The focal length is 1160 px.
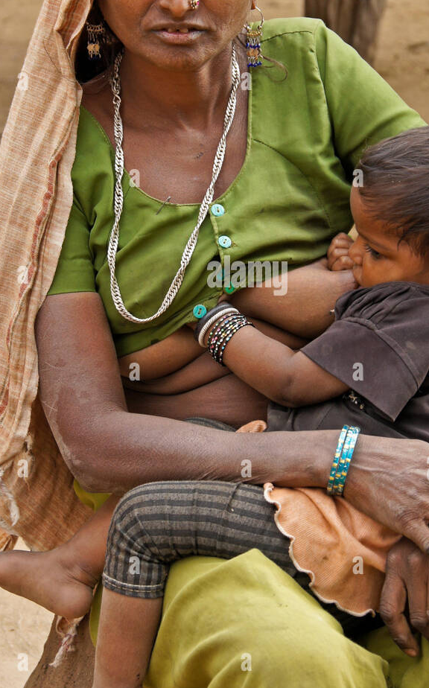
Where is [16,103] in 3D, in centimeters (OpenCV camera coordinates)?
(-41, -50, 243)

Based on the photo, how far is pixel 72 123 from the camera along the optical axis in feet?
7.99

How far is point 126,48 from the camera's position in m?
2.57

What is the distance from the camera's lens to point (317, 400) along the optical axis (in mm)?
2324

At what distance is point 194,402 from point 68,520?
1.65 feet

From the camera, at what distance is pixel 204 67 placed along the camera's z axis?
2530 millimetres

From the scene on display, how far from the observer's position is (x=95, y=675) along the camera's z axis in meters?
2.26

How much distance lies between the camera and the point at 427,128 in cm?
236

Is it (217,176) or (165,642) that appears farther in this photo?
(217,176)

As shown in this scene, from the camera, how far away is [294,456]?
2219 mm

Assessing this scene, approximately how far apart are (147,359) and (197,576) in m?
0.61

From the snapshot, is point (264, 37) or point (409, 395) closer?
point (409, 395)

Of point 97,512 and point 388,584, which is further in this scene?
point 97,512

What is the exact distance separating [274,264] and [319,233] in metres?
0.17

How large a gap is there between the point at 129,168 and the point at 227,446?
2.18ft

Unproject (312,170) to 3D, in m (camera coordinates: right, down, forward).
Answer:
(0.22, -0.39, 2.62)

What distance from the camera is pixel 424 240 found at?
225 centimetres

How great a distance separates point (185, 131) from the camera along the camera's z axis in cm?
259

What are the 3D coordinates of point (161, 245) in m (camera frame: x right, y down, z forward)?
(-0.12, -0.21, 2.50)

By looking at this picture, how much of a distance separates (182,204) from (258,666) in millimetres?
1047

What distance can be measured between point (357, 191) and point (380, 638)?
35.0 inches
